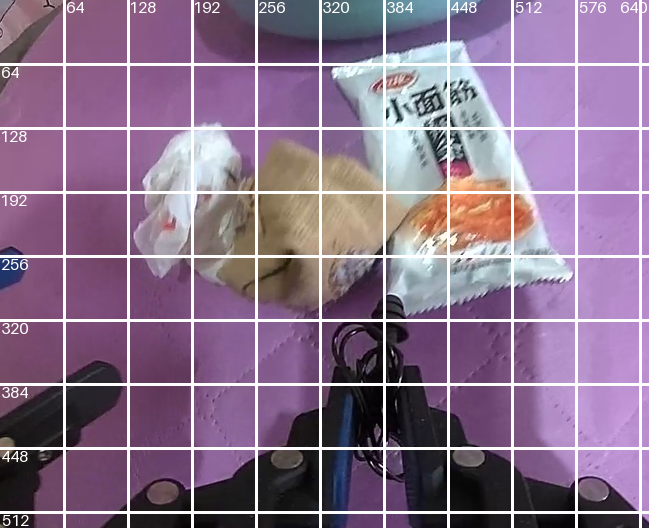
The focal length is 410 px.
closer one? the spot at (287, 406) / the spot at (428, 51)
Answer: spot at (287, 406)
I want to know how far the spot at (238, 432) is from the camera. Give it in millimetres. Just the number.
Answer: 163
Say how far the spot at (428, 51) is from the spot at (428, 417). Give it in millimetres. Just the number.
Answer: 183
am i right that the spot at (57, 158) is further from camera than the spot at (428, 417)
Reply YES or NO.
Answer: YES
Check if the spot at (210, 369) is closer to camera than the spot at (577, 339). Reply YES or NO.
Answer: NO
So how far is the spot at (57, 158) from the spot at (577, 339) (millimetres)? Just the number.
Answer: 348
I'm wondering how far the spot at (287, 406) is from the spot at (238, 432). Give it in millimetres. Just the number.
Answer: 26
